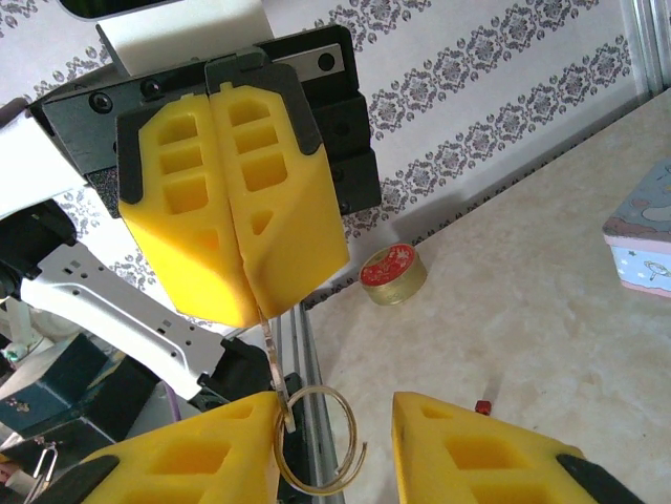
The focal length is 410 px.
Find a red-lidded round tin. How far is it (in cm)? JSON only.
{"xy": [393, 273], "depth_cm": 60.1}
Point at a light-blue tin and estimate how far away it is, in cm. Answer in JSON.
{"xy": [642, 242], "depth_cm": 36.9}
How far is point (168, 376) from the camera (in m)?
0.417
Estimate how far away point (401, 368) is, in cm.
50.8
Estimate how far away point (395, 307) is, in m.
0.606
